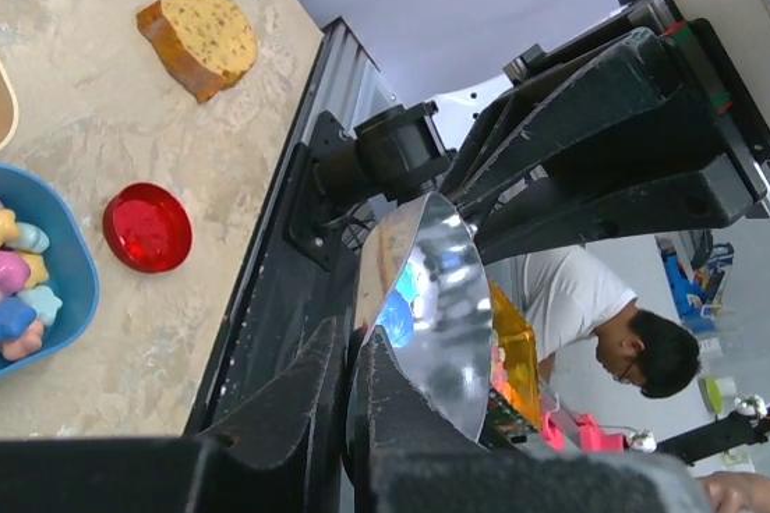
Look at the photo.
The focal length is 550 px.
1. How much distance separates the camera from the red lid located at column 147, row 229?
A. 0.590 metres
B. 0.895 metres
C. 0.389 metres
C.
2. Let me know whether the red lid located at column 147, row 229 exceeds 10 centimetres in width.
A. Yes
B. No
B.
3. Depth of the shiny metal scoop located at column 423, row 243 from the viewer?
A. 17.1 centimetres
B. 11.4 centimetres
A.
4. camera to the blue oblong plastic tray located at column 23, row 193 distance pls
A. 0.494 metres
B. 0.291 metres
B.
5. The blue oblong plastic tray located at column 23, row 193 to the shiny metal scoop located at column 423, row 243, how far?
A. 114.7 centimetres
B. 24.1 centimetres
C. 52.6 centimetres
B.
